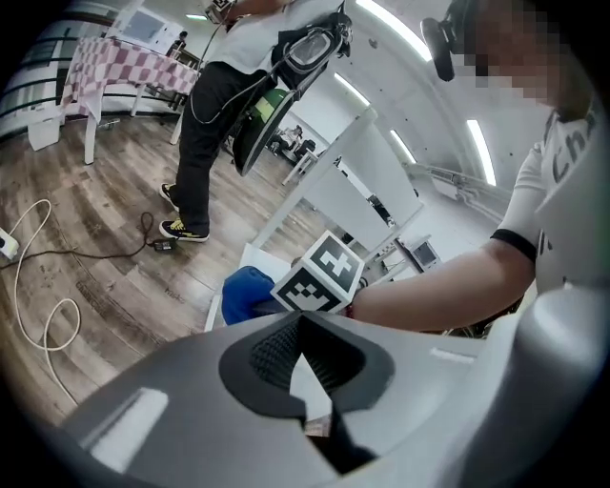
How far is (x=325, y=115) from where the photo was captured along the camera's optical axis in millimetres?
3837

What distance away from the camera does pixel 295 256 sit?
1302 mm

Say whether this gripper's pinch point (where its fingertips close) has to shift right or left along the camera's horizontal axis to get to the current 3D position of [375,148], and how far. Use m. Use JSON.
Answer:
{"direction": "right", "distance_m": 0.161}

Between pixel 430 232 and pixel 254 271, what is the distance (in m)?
4.625

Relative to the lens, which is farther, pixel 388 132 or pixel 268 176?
pixel 388 132

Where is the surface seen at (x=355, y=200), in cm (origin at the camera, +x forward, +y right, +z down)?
(34.1, 14.3, -10.3)

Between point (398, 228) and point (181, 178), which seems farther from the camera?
point (181, 178)

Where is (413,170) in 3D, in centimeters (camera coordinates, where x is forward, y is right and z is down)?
(417.3, 420.4, -263.0)

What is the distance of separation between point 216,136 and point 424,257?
2015 millimetres

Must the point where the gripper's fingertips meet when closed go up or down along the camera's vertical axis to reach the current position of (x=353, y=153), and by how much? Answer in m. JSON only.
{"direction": "up", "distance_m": 0.243}

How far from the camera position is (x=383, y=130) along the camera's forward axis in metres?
3.625

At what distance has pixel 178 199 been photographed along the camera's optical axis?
56.1 centimetres

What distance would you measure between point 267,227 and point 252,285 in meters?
0.162

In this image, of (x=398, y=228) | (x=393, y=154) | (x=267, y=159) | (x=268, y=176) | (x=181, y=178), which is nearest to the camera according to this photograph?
(x=393, y=154)

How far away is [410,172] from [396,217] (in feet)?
20.706

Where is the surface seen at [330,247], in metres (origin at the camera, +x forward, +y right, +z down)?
(0.158, 0.034, 0.007)

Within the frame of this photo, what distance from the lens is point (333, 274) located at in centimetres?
13.7

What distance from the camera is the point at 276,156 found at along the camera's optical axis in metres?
4.012

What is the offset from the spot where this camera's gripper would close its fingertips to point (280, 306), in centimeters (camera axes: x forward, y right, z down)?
(8.4, -3.5, 4.0)

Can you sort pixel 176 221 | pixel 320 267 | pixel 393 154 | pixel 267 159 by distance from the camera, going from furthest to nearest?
pixel 267 159 → pixel 176 221 → pixel 393 154 → pixel 320 267

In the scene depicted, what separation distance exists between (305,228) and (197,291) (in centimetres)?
147.1

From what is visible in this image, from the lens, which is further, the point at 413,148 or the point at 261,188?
the point at 413,148

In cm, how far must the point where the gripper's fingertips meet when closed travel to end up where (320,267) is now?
4.0

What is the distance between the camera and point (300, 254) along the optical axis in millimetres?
1377

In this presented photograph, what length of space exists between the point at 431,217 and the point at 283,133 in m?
5.219

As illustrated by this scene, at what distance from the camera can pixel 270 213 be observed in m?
1.486

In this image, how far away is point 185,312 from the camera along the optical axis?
47.0 cm
